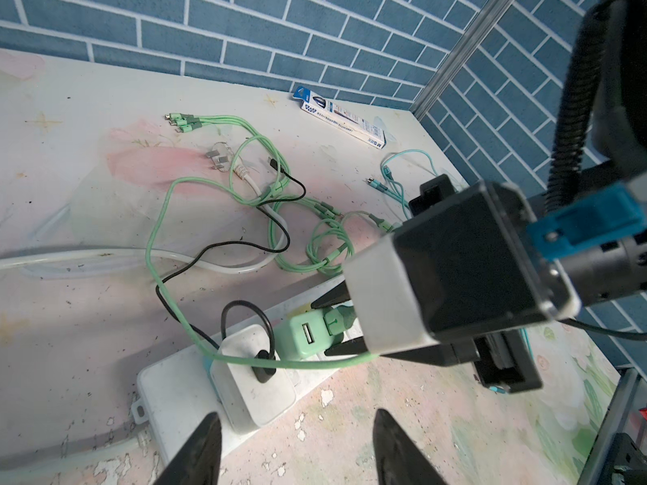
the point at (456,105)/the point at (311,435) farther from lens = point at (456,105)
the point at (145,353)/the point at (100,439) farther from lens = point at (145,353)
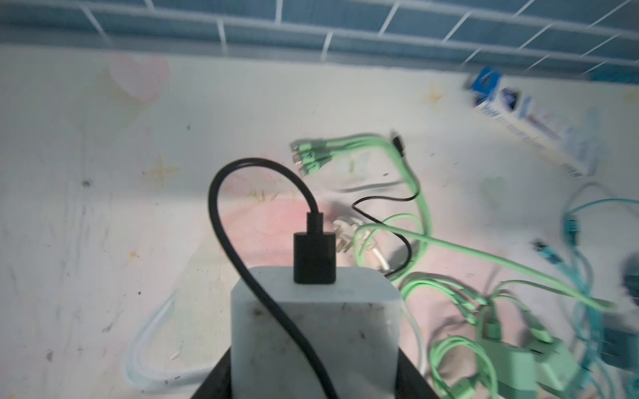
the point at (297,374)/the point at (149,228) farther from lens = point at (149,228)
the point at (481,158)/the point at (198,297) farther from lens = point at (481,158)
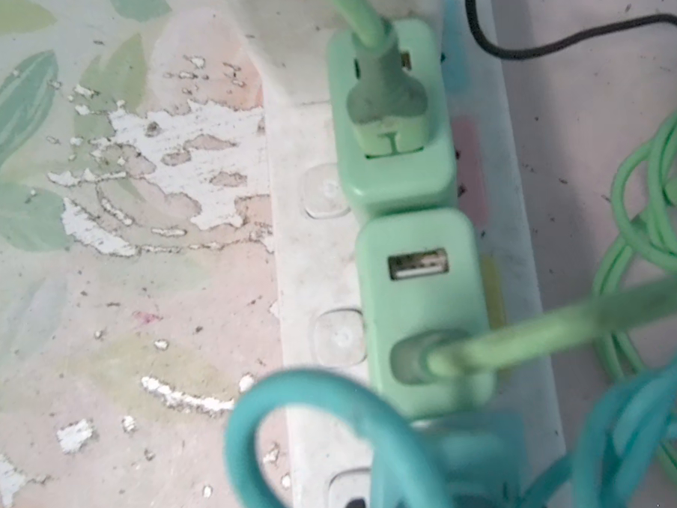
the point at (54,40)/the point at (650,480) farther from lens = point at (54,40)
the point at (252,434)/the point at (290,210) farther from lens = point at (290,210)
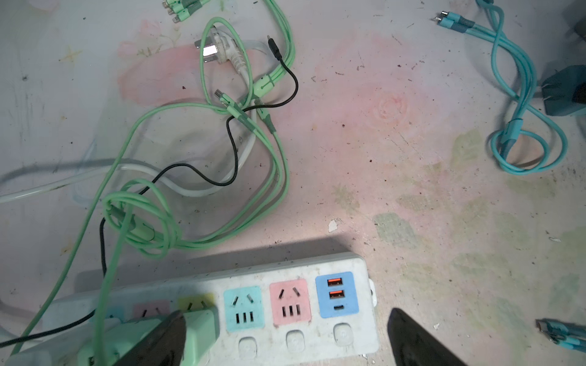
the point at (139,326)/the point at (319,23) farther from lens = point at (319,23)
